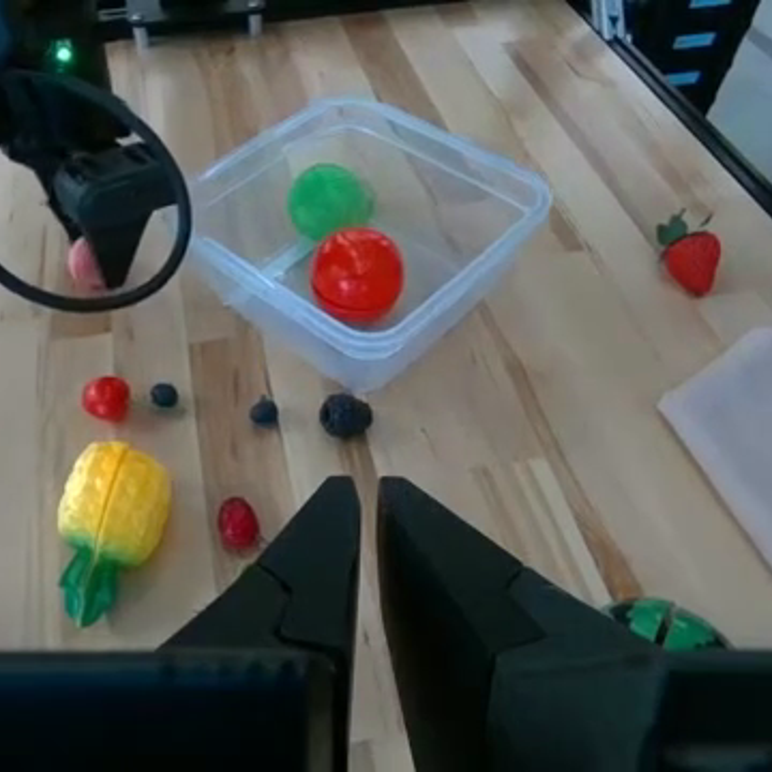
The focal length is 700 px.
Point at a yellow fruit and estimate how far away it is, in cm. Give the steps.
Location: (116, 496)
Edge pixels: (67, 612), (139, 453)
Size in pixels = sqrt((139 - 67)^2 + (612 - 453)^2) = 175 px
Actual size: about 7.5 cm
Depth = focal length * actual size / size in pixels = 700 * 7.5 / 175 = 30.0 cm
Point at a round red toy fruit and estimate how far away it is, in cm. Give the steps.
Location: (359, 264)
Edge pixels: (314, 275), (402, 275)
Size in pixels = 402 - 314 = 88 px
Actual size: about 4.9 cm
Depth = focal length * actual size / size in pixels = 700 * 4.9 / 88 = 39.0 cm
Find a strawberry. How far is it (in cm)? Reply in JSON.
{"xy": [691, 249], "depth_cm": 42.2}
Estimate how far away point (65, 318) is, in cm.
43.0
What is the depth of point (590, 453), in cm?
36.4
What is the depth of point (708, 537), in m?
0.334
